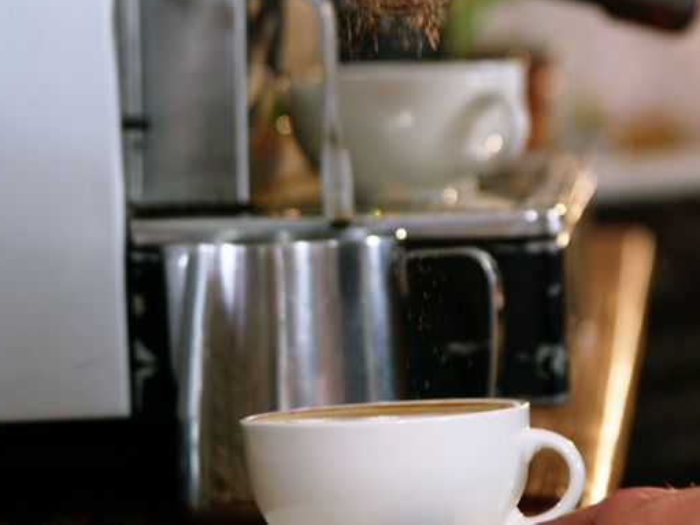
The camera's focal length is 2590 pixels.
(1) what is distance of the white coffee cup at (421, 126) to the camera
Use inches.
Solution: Approx. 46.0 inches.
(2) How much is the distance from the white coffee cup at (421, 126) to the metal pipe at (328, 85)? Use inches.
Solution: Approx. 4.7 inches.
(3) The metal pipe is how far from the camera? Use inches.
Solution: Approx. 41.6 inches.
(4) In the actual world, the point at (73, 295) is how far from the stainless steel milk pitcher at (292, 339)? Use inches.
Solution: Approx. 4.7 inches.
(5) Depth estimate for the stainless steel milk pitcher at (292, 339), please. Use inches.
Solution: Approx. 37.8 inches.
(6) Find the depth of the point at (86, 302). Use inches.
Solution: Approx. 40.6 inches.
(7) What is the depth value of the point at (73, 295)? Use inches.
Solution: Approx. 40.7 inches.
